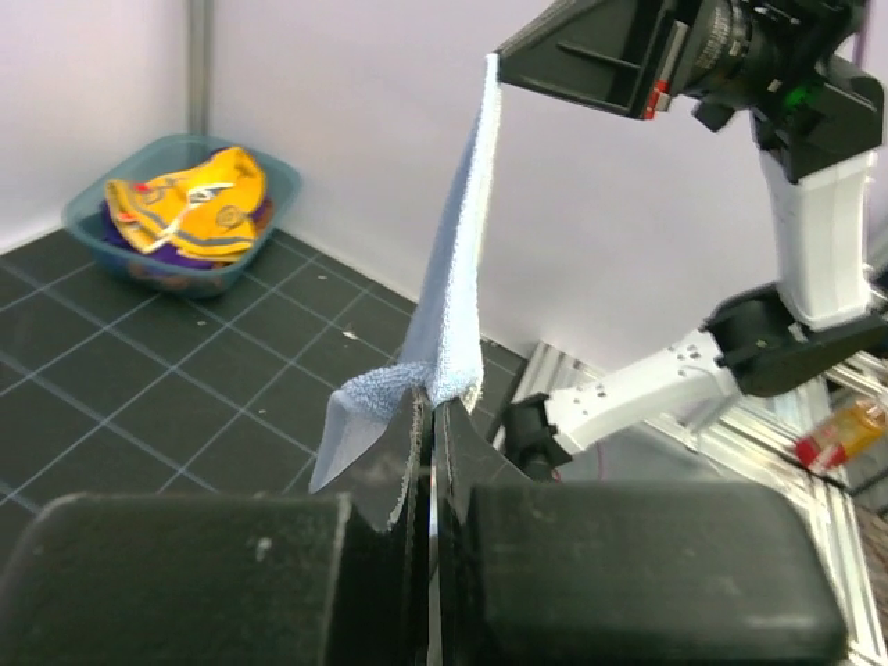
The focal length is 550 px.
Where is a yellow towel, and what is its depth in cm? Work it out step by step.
Position in the image: (196, 208)
Endpoints: (121, 233), (263, 194)
Span in pixels = sqrt((263 - 121)**2 + (233 - 194)**2) = 147 px
Actual span ~ 22.7 cm
Depth = focal length * actual span / span in pixels = 550 * 22.7 / 147 = 84.9 cm
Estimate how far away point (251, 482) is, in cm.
62.3
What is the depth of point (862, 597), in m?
0.777
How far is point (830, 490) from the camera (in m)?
0.917
